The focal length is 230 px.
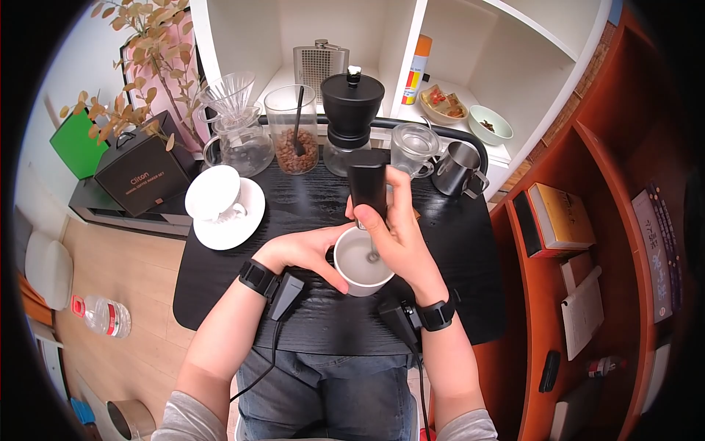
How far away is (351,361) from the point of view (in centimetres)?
38.9

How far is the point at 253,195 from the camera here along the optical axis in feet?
1.204

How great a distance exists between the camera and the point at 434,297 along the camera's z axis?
23.5 centimetres

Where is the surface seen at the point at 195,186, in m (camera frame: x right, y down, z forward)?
(-0.260, -0.058, 0.293)

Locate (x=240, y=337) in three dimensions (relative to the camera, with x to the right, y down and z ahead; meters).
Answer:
(-0.150, 0.148, 0.235)

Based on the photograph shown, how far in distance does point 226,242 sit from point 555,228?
2.266 feet

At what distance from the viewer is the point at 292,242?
27.9cm

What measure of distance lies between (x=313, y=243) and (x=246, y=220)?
0.149 meters

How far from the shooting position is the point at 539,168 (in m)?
0.423

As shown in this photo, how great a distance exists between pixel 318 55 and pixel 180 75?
0.457 m

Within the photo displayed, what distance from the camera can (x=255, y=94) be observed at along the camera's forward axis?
1.576 feet

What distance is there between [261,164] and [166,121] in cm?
54.9

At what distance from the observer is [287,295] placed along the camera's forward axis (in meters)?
0.275

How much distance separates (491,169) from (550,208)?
195mm

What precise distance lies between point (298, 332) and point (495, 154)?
1.937 feet

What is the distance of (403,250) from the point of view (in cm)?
21.9

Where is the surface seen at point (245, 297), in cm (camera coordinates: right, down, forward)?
(-14.3, 9.5, 25.0)

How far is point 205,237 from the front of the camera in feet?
1.058
